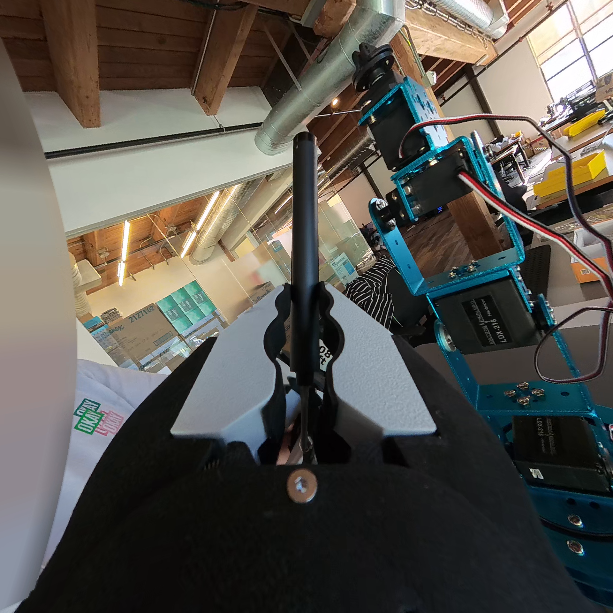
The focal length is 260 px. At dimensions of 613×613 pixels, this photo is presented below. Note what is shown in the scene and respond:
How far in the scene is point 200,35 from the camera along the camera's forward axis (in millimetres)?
2313

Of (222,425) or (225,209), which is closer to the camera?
(222,425)

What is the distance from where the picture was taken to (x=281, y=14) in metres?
2.570

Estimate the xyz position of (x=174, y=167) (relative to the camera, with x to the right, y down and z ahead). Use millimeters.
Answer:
(-1258, -1325, 2451)

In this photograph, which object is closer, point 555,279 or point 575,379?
point 575,379

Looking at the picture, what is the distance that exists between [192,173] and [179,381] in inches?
118.81

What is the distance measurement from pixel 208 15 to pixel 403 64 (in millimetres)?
1871

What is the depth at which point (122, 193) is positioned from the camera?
2.128 m

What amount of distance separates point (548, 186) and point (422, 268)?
9.312 feet

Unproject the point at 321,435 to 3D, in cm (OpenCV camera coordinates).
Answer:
(0.8, 7.5, 15.0)

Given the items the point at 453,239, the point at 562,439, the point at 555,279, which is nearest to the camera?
the point at 562,439

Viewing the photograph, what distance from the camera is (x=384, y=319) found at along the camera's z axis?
5.619 ft

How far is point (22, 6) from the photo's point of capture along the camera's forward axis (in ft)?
4.979

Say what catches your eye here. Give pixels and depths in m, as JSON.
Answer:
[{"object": "white shirt", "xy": [109, 414], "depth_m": 0.339}, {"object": "black screwdriver", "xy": [303, 232], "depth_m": 0.144}]

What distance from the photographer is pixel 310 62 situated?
9.019ft

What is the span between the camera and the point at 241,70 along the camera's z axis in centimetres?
295.7

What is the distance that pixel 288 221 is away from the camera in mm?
3710

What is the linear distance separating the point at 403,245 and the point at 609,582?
0.676 ft
